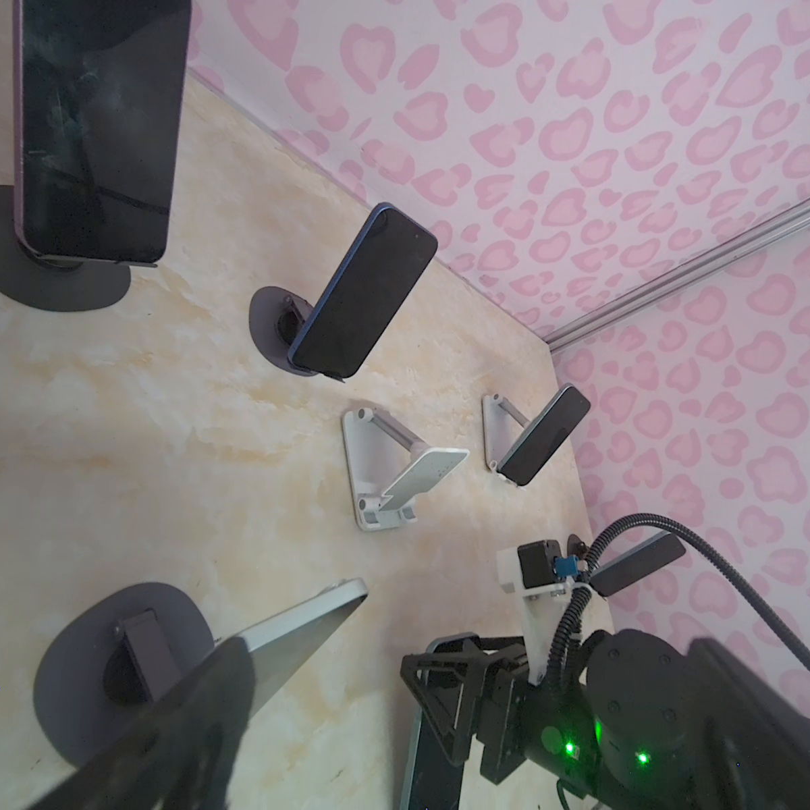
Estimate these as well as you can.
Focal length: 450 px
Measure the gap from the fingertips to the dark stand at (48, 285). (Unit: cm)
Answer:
34.7 cm
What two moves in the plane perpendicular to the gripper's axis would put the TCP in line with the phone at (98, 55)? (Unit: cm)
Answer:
17.7 cm left / 13.2 cm up
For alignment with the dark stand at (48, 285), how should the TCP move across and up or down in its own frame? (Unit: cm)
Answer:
25.9 cm left / 2.3 cm up
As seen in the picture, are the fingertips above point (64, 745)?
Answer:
yes
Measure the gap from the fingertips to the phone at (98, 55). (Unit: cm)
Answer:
30.7 cm
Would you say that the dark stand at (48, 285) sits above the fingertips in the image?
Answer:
yes
